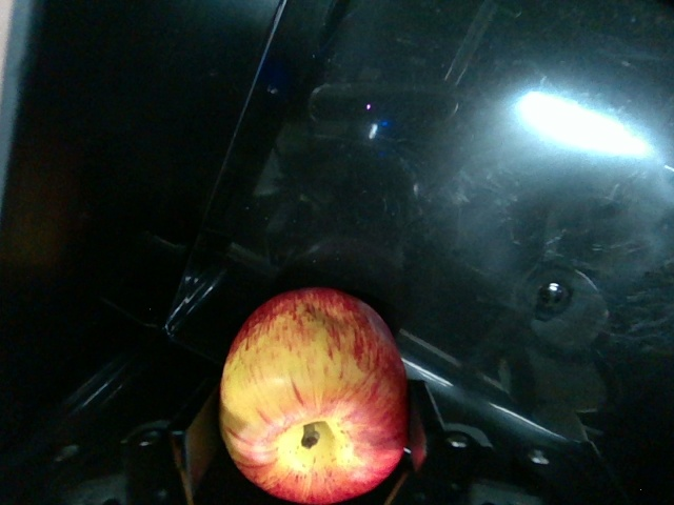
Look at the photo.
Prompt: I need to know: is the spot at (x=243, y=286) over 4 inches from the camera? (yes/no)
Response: yes

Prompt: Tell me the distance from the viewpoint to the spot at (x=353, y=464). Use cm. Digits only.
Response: 14

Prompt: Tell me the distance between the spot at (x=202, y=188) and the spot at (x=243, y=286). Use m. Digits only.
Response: 0.05

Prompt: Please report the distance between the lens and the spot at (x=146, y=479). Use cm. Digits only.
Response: 9

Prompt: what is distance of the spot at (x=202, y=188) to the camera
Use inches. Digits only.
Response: 6

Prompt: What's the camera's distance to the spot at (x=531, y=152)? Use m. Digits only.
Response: 0.15

